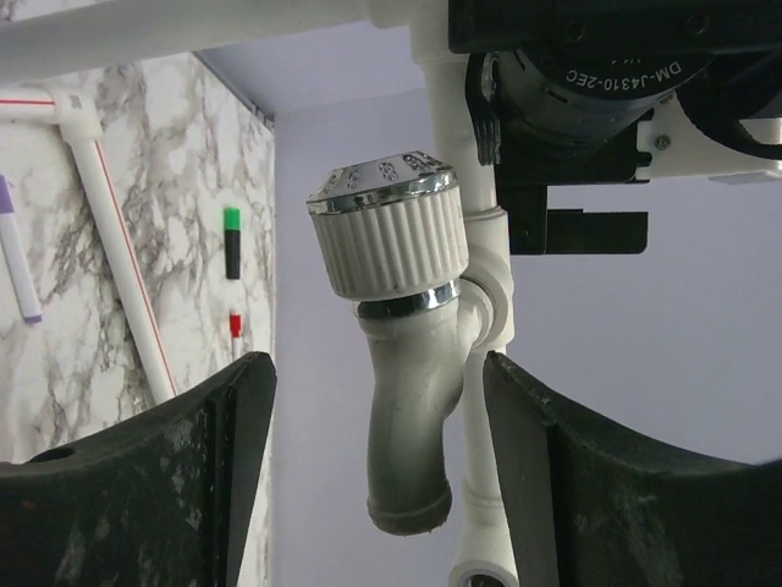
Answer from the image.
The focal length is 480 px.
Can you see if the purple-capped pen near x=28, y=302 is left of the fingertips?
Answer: yes
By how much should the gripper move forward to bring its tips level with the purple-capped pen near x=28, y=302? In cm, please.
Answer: 17.0
